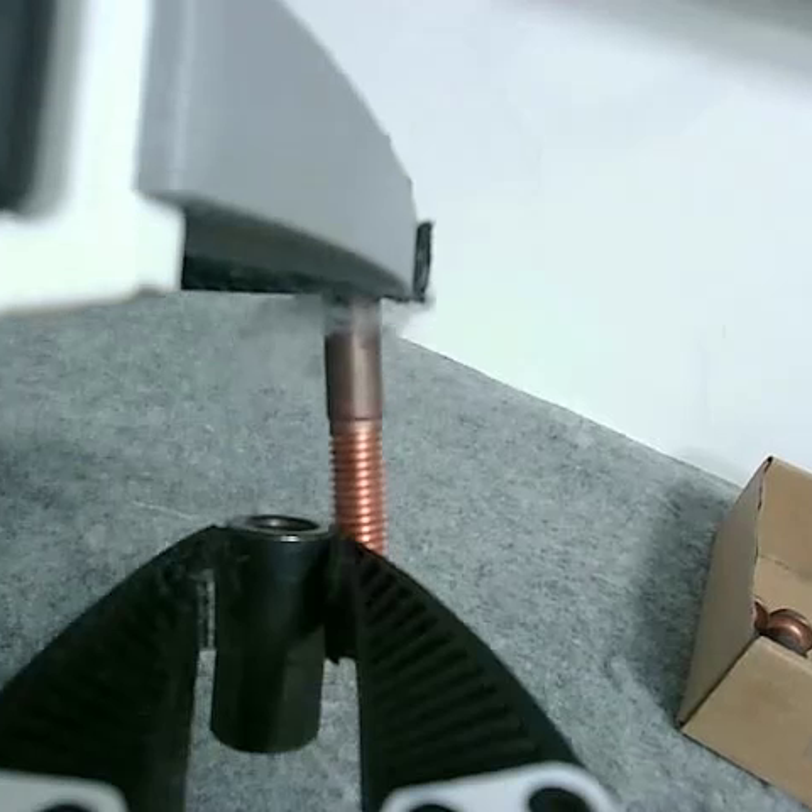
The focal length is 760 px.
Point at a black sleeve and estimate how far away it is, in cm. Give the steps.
Pixel: (268, 662)
Endpoints: (213, 634), (327, 634)
Apparent size = 327 − 213 = 114 px
Real size ≈ 1.7 cm
Depth = focal length × real size ÷ apparent size = 760 × 1.7 ÷ 114 = 11.3 cm
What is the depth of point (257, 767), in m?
0.23
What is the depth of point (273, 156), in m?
0.07
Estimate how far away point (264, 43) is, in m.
0.07
